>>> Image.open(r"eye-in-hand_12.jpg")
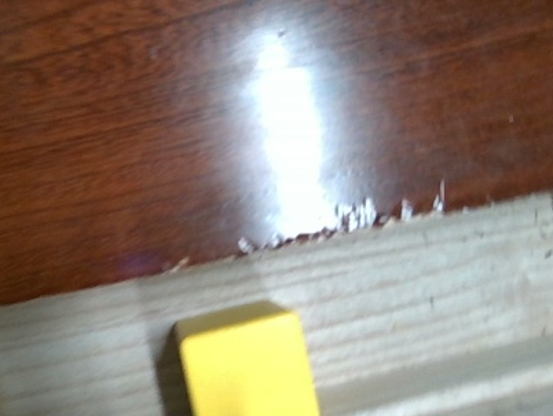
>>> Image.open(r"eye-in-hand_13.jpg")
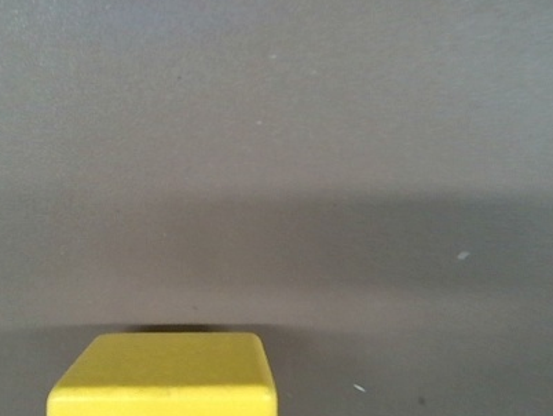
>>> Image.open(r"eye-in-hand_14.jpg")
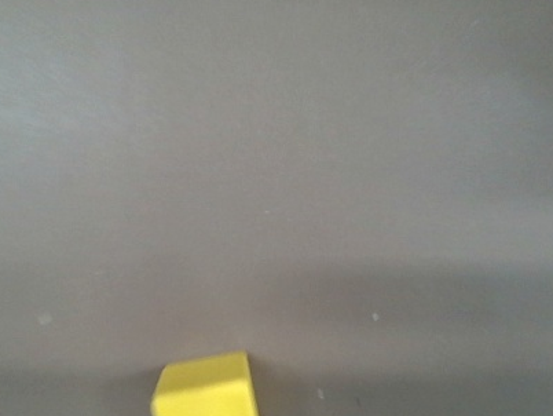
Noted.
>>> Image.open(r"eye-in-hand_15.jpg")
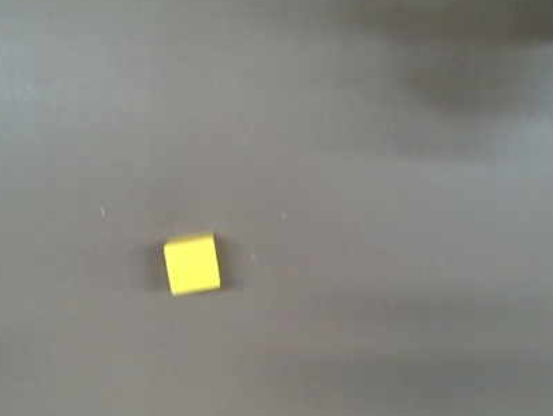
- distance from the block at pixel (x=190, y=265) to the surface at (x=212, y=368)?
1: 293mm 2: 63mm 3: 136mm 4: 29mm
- 3: 136mm
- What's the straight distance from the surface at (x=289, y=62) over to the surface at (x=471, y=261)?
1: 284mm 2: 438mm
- 1: 284mm
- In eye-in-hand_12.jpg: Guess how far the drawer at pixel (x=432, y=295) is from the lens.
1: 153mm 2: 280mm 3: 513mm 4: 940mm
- 2: 280mm
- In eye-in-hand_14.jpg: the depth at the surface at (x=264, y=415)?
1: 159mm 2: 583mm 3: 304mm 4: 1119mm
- 3: 304mm
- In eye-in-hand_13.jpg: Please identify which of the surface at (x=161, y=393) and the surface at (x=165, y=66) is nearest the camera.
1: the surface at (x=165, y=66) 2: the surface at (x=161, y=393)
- 2: the surface at (x=161, y=393)
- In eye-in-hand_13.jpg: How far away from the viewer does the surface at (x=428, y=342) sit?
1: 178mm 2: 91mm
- 1: 178mm
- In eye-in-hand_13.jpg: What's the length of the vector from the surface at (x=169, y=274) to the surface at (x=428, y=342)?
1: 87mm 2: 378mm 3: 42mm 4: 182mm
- 1: 87mm
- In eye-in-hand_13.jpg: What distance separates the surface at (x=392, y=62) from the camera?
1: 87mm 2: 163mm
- 2: 163mm
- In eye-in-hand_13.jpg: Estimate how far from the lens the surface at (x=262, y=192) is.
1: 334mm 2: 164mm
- 2: 164mm
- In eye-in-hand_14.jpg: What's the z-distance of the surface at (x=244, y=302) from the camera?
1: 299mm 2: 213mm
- 1: 299mm
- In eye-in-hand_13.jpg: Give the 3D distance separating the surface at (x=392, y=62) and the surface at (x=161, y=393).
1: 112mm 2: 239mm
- 1: 112mm
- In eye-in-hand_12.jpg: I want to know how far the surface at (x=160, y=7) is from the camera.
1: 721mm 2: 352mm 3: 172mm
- 3: 172mm
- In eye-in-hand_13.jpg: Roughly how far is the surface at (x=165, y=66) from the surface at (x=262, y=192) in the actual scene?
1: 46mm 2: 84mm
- 1: 46mm
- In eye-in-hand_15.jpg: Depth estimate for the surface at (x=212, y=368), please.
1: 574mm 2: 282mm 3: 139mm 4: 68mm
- 1: 574mm
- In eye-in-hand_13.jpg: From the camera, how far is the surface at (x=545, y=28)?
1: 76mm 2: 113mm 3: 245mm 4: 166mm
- 4: 166mm
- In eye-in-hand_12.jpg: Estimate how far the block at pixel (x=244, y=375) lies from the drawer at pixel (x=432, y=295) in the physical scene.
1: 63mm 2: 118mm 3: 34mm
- 2: 118mm
